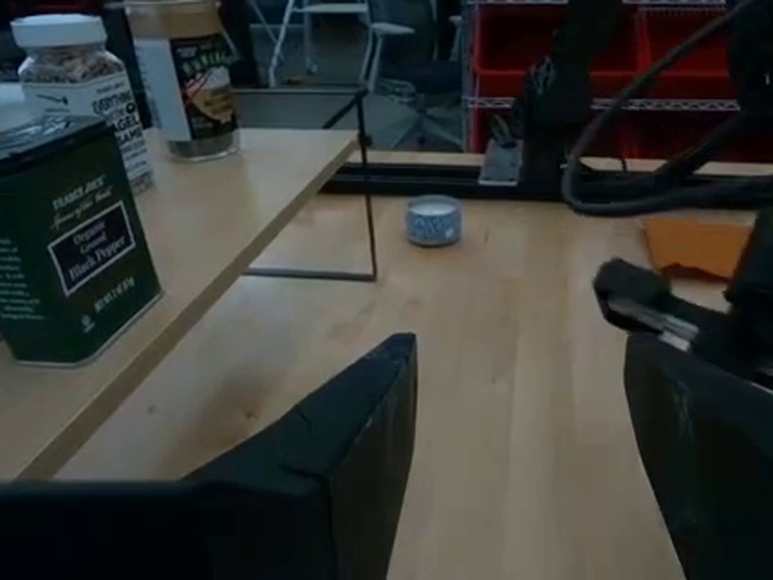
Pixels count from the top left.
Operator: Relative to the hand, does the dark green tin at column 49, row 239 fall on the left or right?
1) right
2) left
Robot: 2
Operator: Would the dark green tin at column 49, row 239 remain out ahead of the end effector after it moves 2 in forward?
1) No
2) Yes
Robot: 2
